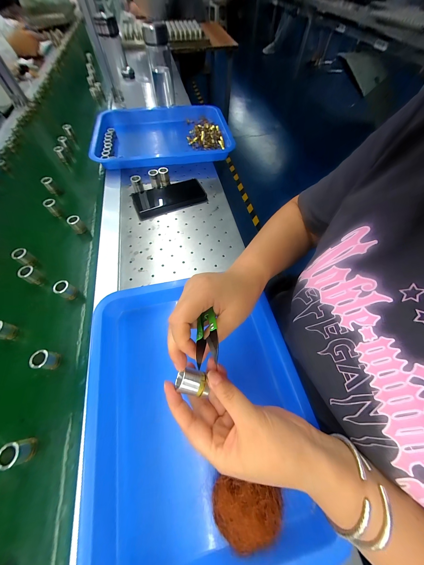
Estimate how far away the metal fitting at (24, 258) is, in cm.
37.3
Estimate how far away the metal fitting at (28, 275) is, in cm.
35.4
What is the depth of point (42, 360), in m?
0.271
